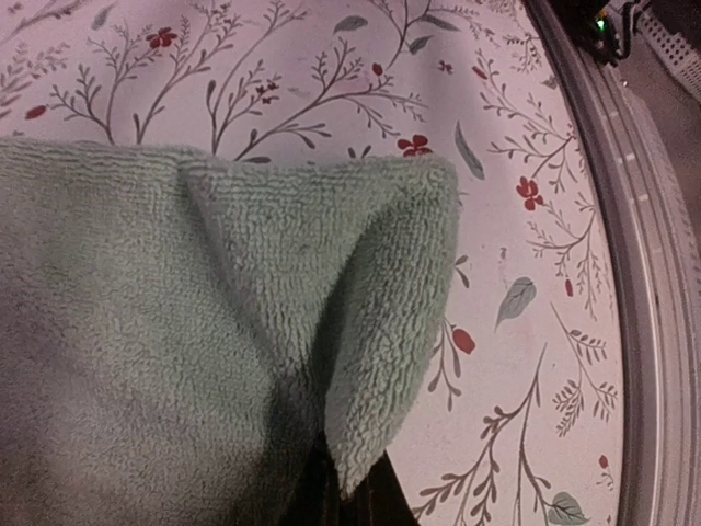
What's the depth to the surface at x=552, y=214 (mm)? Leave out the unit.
167
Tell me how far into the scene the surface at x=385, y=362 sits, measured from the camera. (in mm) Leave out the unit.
81
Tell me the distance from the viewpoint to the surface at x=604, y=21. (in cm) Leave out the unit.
28.4
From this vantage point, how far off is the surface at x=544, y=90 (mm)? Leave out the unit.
210
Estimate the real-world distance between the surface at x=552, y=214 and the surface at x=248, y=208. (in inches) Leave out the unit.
5.8
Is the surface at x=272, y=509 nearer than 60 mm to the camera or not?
no
